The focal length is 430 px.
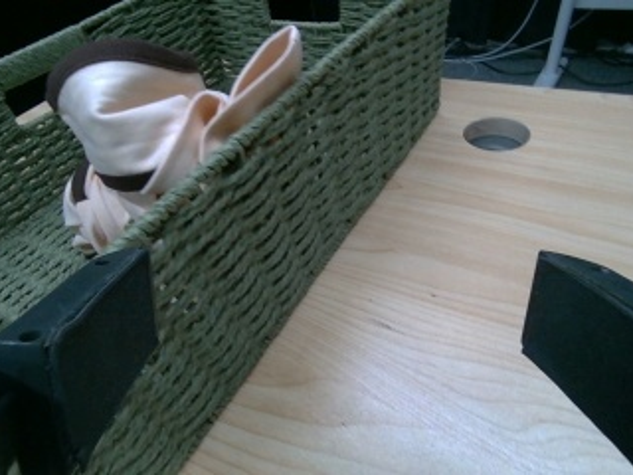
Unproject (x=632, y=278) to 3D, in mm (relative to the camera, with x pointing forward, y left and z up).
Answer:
(238, -171, -22)

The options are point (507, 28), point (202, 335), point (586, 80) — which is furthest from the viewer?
point (507, 28)

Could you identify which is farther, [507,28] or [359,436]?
[507,28]

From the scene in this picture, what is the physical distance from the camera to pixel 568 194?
291 mm

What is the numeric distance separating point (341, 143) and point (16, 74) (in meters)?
0.252

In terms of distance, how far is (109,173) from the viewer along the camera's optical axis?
0.565ft

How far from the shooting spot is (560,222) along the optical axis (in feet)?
0.899

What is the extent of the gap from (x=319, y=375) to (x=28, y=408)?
17.5 centimetres

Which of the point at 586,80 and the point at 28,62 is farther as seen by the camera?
the point at 586,80

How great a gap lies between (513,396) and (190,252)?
0.160 meters

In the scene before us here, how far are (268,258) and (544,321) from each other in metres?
0.138

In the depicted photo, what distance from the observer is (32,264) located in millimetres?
308

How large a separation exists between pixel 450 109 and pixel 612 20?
1.773m

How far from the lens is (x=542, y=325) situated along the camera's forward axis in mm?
91

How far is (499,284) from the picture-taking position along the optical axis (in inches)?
9.74

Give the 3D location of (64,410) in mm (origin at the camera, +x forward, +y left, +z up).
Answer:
(60, 37, -25)

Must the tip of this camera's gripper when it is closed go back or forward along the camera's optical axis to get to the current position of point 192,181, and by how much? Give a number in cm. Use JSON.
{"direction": "forward", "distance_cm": 3.8}

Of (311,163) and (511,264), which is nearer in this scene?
(311,163)

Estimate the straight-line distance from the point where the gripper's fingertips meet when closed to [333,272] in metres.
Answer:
0.157

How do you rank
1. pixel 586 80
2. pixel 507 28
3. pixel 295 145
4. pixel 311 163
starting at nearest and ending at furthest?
pixel 295 145, pixel 311 163, pixel 586 80, pixel 507 28

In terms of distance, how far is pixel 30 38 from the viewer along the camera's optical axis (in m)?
1.146

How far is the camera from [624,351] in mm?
72

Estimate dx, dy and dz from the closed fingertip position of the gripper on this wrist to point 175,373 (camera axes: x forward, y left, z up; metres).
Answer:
(0.057, 0.061, -0.046)

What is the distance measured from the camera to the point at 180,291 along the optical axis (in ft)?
0.530

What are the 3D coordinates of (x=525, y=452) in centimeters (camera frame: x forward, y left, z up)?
(18.5, -8.9, -9.2)

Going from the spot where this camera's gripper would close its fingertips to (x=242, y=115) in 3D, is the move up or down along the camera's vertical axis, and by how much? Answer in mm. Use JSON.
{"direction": "up", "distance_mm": 57}

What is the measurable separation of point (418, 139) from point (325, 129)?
160 mm
